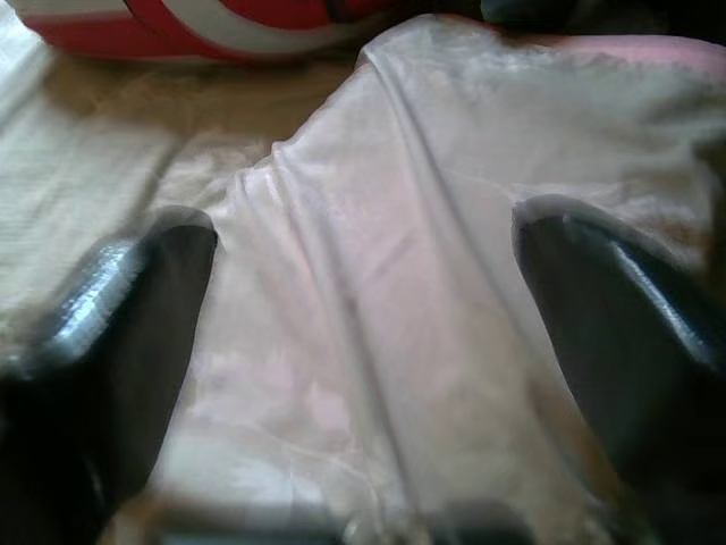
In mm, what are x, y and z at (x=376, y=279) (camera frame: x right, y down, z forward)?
(7, 8, 286)

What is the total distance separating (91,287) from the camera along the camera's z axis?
61mm

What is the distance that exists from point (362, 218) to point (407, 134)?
10.0cm

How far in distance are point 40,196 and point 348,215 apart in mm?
414

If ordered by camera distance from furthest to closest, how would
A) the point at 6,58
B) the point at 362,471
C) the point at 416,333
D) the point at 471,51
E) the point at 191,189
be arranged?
the point at 6,58 > the point at 191,189 > the point at 471,51 > the point at 416,333 > the point at 362,471

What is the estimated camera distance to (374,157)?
36.9cm

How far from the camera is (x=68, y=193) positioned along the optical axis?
0.524 meters

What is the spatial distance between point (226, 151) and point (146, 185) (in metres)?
0.098

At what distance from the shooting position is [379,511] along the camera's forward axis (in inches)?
7.59

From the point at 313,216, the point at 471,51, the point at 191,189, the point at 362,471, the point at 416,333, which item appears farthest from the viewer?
the point at 191,189

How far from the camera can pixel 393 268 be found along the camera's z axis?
0.290 metres

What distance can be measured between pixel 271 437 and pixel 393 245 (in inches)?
5.51

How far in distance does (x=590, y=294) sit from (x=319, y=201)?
282mm

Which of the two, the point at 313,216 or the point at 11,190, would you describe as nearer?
the point at 313,216

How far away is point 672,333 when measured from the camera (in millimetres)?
59

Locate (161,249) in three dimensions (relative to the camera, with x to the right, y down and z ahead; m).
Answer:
(-0.032, -0.003, 0.072)

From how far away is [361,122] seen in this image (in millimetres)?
401

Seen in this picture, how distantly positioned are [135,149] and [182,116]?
75mm

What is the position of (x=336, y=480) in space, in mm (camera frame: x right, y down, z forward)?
(-13, 98, 208)

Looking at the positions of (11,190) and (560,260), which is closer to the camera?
(560,260)

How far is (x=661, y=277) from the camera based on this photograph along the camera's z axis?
0.211ft

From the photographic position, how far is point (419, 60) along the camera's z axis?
1.433 ft
